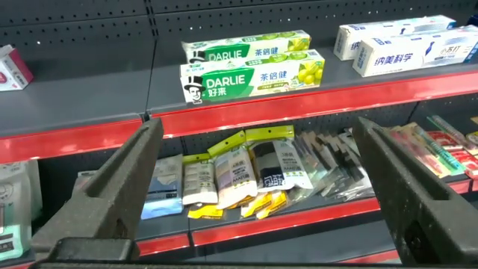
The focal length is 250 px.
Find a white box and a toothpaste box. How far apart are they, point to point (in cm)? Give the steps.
White box: pixel (16, 74), depth ~ 43.5 cm
Toothpaste box: pixel (392, 54), depth ~ 42.0 cm
Difference in the image plane ~ 66.3 cm
Depth difference = 43.5 - 42.0 = 1.5 cm
Total distance = sqrt(difference in the image plane**2 + depth difference**2) = sqrt(66.3**2 + 1.5**2) = 66.3 cm
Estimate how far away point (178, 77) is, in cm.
45.9
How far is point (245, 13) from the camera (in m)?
0.603
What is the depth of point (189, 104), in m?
0.396
